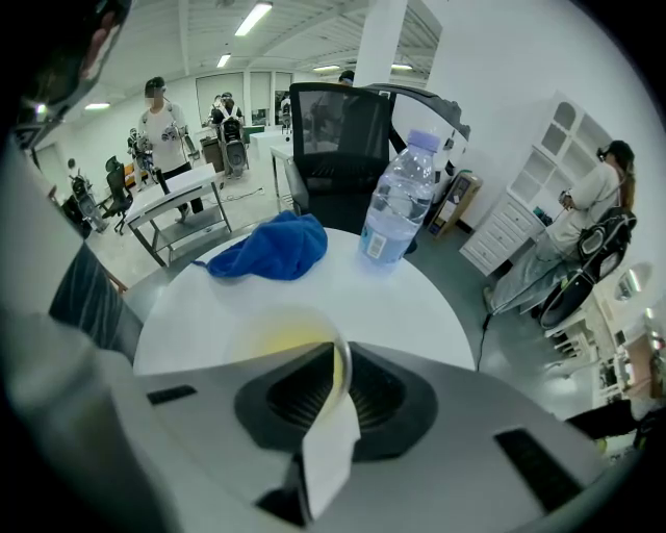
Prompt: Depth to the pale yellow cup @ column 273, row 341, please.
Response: I'd estimate 124 mm.

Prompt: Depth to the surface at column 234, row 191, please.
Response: I'd estimate 1934 mm.

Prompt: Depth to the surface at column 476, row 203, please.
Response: I'd estimate 1415 mm.

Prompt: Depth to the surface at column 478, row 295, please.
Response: I'd estimate 1078 mm.

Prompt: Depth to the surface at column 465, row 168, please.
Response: I'd estimate 1291 mm.

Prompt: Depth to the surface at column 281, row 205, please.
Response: I'd estimate 1688 mm.

